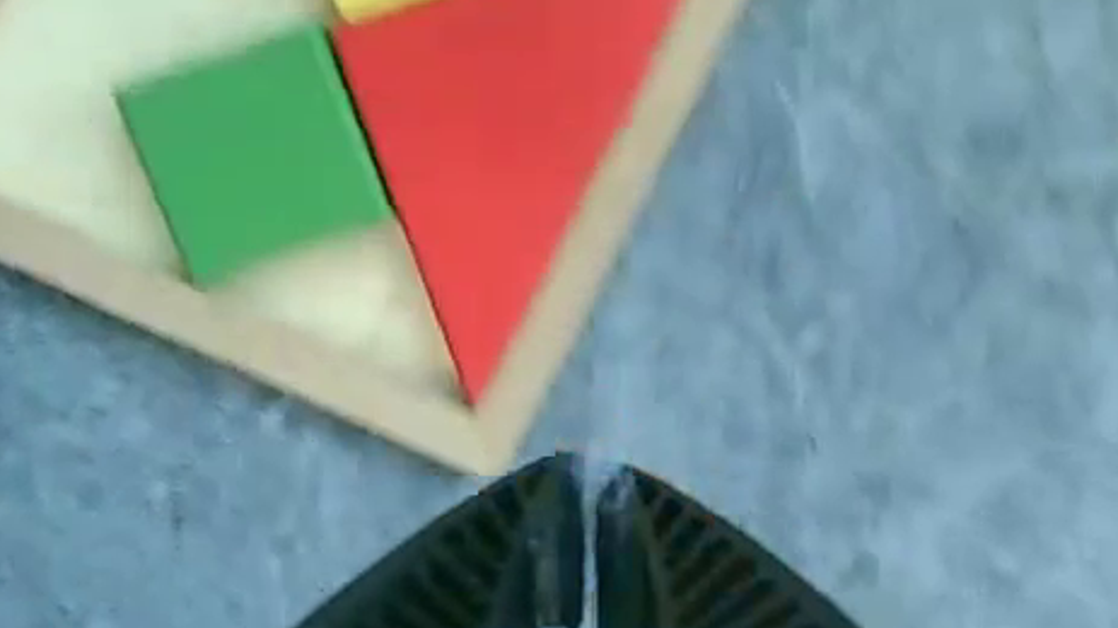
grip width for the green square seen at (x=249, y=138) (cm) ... 3.4
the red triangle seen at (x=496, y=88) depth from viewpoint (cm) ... 17.6
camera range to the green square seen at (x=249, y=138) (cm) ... 17.5
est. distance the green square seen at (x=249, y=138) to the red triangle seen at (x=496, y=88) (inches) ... 1.6
